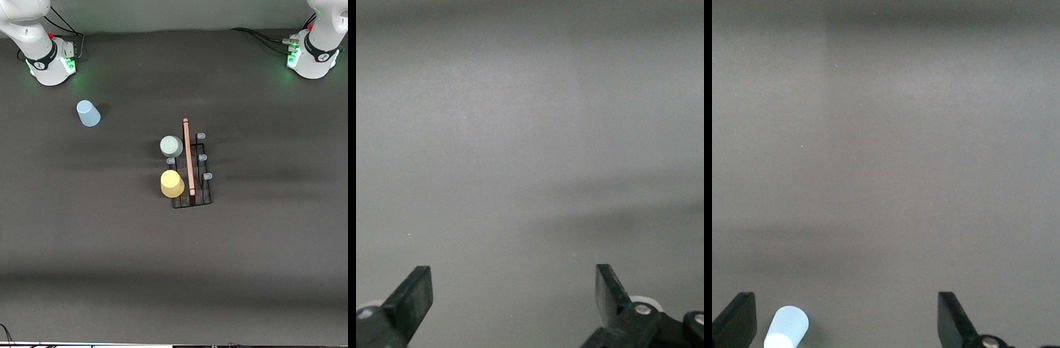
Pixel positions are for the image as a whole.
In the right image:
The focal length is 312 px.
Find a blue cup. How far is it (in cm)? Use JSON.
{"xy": [787, 333], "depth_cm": 57.8}
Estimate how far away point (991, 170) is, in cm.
57.2
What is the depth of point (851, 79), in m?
0.558
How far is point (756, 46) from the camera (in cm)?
55.8
